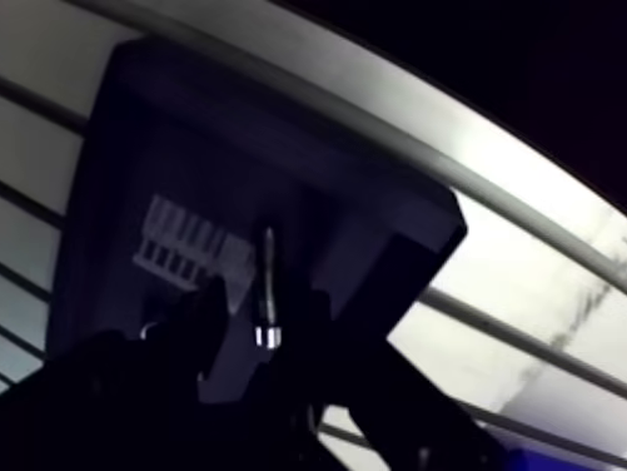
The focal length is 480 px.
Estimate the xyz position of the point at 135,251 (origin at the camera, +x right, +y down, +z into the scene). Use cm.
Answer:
(-7.5, 0.6, 19.2)

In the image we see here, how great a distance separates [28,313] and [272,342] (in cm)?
15.0

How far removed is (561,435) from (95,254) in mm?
259

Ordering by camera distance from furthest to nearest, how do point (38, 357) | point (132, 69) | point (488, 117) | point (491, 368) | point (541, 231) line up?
point (38, 357), point (491, 368), point (541, 231), point (488, 117), point (132, 69)

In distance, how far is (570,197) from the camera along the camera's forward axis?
166mm

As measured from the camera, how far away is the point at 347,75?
6.17 inches

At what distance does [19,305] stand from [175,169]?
141 mm

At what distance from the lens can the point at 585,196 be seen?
164mm

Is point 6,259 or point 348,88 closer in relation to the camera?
point 348,88

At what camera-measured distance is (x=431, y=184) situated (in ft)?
0.509

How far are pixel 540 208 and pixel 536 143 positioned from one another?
0.087 feet

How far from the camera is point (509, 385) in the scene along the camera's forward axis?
21.2 centimetres

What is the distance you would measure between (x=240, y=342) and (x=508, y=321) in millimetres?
119

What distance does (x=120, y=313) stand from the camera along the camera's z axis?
210 mm

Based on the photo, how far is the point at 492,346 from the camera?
0.664 feet

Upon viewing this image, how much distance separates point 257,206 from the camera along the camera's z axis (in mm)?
176

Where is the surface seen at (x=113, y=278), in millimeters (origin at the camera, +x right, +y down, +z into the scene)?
(-90, 19, 201)

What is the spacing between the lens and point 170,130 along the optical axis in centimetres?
16.6

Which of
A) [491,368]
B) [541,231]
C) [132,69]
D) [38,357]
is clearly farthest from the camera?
[38,357]

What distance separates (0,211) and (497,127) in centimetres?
22.6

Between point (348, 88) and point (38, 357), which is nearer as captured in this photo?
point (348, 88)

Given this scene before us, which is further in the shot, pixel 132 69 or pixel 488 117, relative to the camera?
pixel 488 117

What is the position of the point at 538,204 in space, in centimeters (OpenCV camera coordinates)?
(8.6, -1.2, 16.9)
